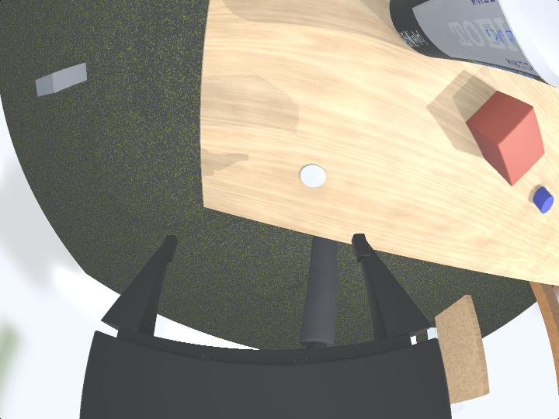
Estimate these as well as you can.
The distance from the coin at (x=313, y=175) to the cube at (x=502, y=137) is 169 mm.
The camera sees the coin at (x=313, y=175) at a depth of 198 mm.
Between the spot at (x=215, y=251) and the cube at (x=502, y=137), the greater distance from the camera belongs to the spot at (x=215, y=251).
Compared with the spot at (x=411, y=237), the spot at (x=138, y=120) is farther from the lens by 780 mm.
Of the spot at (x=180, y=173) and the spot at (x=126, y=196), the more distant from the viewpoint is the spot at (x=126, y=196).
